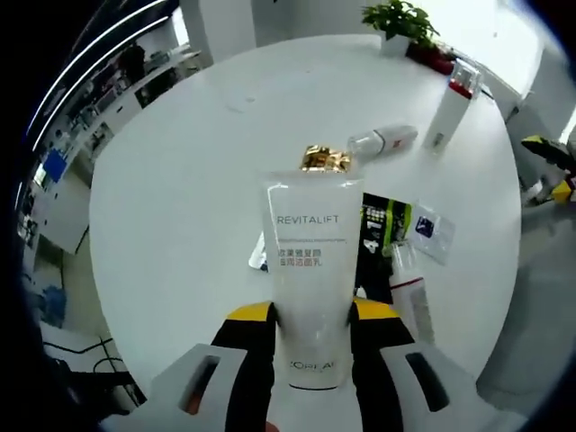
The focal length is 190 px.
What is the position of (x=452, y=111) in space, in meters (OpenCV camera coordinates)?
(0.204, -0.154, 0.172)

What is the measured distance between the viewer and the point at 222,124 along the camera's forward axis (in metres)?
0.300

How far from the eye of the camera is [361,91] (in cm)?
34.1

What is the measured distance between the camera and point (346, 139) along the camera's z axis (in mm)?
262

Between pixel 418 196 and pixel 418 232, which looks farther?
pixel 418 196

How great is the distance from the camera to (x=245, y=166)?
24.6cm

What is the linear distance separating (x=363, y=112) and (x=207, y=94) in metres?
0.417

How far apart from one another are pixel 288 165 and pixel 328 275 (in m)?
0.188

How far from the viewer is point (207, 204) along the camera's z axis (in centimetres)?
22.1

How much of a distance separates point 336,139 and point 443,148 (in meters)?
0.183

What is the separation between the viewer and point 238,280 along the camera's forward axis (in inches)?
7.05

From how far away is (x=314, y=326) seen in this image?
91 mm

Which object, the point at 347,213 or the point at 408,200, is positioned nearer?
the point at 347,213

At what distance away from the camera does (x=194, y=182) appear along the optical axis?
240 mm

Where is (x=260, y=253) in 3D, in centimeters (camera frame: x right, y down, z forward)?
(-4.6, 3.2, 18.9)

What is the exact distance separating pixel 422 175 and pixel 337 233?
0.730 ft

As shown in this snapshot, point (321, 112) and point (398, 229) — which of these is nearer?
point (398, 229)
